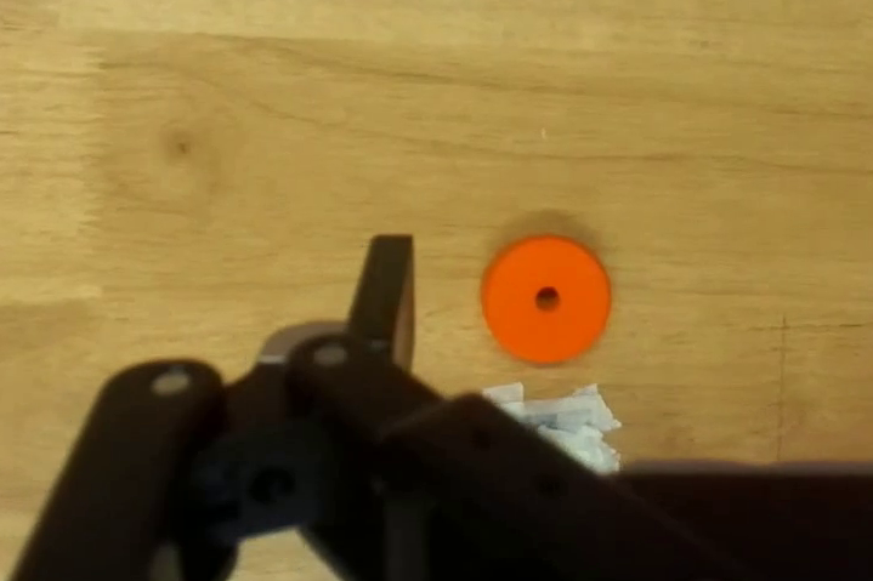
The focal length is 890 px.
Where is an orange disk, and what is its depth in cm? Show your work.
Location: (546, 279)
Endpoints: (482, 300), (610, 300)
Size in pixels = 610 - 482 = 128 px
Actual size ≈ 3.7 cm
Distance = focal length * actual size / size in pixels = 890 * 3.7 / 128 = 25.7 cm
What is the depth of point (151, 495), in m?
0.09
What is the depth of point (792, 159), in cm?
27.2
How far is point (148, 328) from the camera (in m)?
0.25
